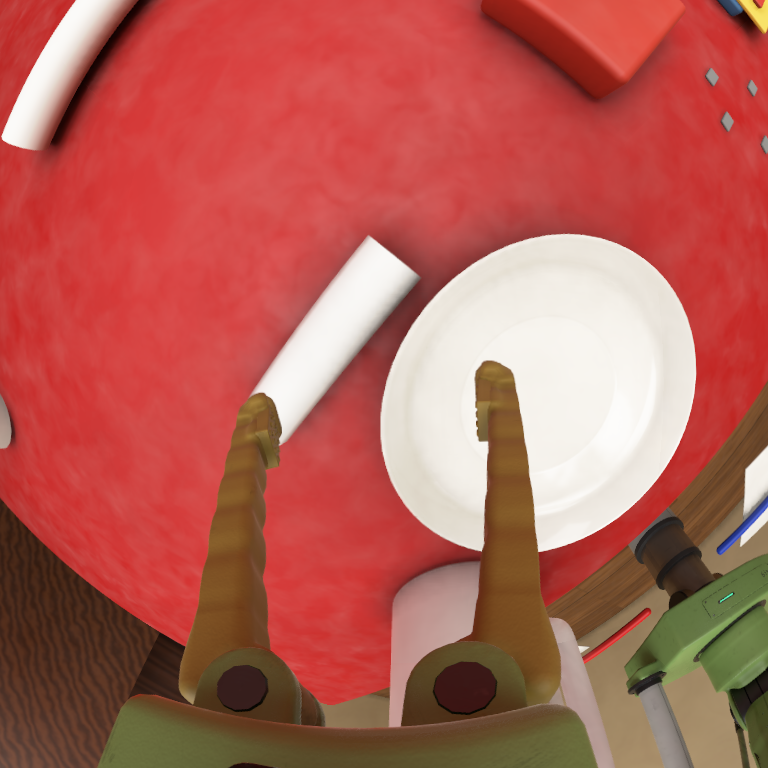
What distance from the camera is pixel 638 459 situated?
26.1 cm

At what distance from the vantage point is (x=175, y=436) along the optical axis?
0.992 feet

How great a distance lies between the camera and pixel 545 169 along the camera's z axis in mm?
209

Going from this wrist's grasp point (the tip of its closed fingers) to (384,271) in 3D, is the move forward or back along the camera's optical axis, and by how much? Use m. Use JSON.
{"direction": "forward", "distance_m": 0.029}

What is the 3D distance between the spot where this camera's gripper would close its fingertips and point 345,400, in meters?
0.111

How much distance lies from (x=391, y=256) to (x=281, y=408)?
124 mm

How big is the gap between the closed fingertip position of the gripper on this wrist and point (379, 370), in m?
0.099

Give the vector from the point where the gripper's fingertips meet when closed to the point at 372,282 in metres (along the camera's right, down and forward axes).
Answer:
(-0.002, -0.068, 0.032)

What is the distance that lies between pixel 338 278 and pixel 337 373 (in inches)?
2.53

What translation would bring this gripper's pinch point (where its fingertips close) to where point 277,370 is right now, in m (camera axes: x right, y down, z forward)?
(-0.068, -0.017, 0.061)

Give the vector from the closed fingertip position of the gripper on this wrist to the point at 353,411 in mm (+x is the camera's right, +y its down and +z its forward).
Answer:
(-20, 14, 111)

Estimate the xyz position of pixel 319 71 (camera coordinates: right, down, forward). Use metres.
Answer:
(-0.047, -0.229, 0.187)

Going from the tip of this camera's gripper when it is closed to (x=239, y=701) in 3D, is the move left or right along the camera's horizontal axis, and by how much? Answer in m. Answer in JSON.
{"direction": "left", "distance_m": 0.018}

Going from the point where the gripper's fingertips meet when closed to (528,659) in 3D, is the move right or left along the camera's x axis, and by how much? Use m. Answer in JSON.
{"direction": "right", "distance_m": 0.027}

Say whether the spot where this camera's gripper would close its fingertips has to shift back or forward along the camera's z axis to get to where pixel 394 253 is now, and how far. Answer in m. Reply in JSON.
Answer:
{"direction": "forward", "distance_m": 0.065}

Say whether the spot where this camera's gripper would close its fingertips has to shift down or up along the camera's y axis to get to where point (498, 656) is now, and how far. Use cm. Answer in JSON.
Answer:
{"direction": "down", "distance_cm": 3.4}

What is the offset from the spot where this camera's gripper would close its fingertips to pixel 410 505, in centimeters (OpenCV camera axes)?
(2.4, 8.3, 8.2)

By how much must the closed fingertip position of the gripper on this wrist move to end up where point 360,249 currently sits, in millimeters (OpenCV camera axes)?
(-10, -91, 37)

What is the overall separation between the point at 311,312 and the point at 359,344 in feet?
0.125

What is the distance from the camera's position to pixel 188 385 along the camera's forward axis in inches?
11.09
